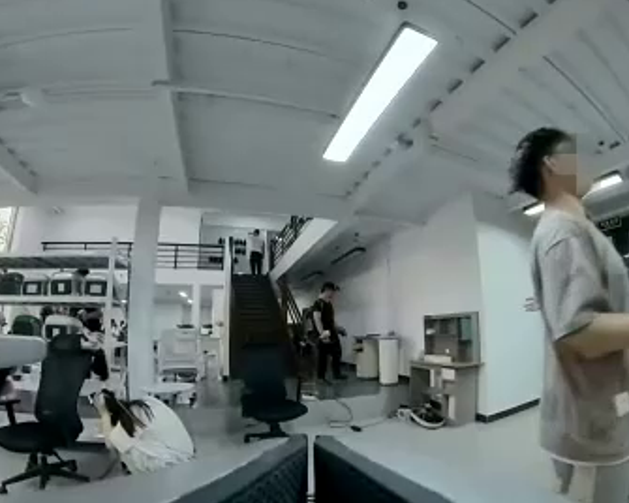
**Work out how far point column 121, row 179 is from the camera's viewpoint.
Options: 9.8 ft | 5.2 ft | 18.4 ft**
9.8 ft

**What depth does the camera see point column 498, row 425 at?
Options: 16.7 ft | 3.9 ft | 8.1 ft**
8.1 ft

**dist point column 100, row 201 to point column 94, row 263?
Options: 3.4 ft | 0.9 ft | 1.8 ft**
3.4 ft

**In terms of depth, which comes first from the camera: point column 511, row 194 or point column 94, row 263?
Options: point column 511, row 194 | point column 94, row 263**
point column 94, row 263

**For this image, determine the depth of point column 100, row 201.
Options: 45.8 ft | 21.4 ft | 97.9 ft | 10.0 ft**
10.0 ft

